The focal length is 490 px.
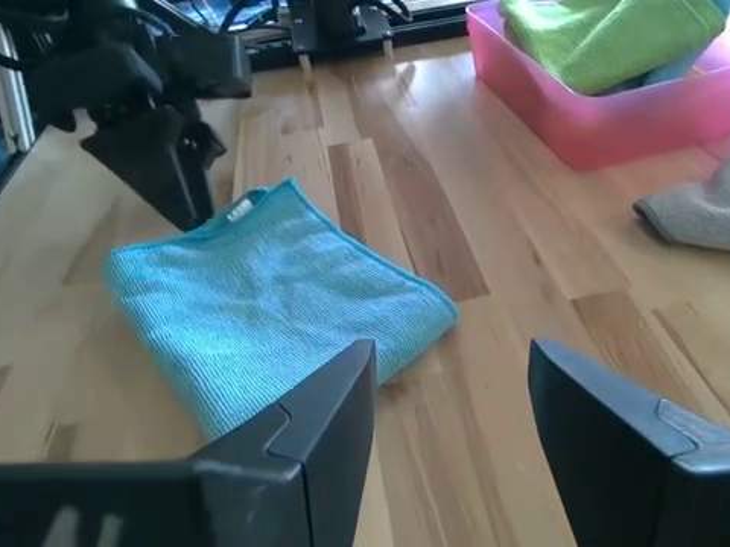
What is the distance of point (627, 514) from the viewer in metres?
0.066

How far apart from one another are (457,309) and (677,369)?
12.6 centimetres

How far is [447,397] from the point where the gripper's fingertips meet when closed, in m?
0.164

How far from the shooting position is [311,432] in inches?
2.64

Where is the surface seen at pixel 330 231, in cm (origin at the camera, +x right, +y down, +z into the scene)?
(-2.3, -2.9, 35.9)

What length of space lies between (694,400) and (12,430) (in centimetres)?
35.9

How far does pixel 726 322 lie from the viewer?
269mm

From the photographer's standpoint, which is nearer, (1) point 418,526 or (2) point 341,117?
(1) point 418,526

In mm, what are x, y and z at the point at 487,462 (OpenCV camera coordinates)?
(59, 91, 234)

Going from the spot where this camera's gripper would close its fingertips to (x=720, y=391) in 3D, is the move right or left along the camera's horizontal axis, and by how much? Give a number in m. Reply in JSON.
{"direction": "right", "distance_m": 0.162}

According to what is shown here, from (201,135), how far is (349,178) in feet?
0.451

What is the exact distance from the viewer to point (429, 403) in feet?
0.861

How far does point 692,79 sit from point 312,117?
1.136 feet

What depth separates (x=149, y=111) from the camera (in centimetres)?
29.3

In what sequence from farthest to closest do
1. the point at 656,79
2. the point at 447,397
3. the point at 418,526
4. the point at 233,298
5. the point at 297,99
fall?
the point at 297,99 → the point at 656,79 → the point at 233,298 → the point at 447,397 → the point at 418,526

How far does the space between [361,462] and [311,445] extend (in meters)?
0.030

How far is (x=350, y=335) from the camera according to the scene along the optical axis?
296 mm

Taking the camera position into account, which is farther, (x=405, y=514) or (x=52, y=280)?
(x=52, y=280)

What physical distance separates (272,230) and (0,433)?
19.7 cm

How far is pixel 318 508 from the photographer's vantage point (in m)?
0.065

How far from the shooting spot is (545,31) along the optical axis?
437 millimetres

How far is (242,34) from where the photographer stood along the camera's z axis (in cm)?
69.3

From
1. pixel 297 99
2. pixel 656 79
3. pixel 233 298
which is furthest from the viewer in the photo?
pixel 297 99

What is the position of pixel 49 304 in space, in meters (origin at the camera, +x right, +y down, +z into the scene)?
(-0.216, 0.022, 0.362)

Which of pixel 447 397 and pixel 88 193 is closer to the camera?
pixel 447 397

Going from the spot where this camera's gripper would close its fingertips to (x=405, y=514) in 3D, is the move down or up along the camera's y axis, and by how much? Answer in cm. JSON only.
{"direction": "down", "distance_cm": 8.9}

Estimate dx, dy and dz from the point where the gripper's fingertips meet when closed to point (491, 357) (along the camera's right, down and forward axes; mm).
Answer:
(52, 28, 170)
